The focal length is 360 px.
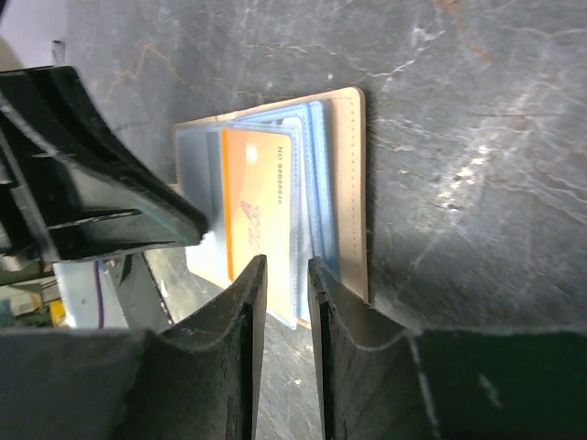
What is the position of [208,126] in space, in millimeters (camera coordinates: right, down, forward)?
(-47, -54, 204)

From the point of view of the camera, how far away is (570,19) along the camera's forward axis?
0.279ft

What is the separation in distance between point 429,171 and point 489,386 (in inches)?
3.77

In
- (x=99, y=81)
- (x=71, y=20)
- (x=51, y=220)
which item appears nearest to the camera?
(x=51, y=220)

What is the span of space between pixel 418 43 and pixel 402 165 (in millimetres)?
39

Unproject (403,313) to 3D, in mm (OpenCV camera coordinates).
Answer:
(41, 34, 132)

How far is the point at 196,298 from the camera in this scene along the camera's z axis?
0.27 meters

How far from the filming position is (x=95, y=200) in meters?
0.20

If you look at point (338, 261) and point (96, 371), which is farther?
point (338, 261)

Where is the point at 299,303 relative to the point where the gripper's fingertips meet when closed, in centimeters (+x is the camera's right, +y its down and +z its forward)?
(0.6, 2.0, 1.3)

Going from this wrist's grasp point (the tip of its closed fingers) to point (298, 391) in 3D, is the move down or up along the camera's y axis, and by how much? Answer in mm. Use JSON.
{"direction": "down", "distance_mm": 72}

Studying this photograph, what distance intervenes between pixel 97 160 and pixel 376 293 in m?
0.16

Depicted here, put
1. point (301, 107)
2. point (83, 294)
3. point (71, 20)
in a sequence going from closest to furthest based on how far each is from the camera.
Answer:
point (301, 107), point (71, 20), point (83, 294)

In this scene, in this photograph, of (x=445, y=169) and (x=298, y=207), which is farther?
(x=298, y=207)

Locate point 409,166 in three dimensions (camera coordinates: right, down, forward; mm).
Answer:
(40, -19, 122)

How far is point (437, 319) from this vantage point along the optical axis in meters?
0.12

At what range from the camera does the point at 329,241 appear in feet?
0.47

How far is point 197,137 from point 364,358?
19.4 cm

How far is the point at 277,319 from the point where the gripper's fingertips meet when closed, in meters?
0.06

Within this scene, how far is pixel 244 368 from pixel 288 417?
13.6cm

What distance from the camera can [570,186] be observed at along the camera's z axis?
3.51 inches

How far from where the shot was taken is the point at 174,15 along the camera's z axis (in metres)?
0.24

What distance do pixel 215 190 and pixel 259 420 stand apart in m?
0.14

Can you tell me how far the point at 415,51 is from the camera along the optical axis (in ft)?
0.38

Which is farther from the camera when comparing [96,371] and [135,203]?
[135,203]

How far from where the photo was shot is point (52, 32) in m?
0.54

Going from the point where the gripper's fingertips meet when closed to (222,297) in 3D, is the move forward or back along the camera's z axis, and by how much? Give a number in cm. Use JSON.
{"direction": "back", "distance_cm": 5.0}
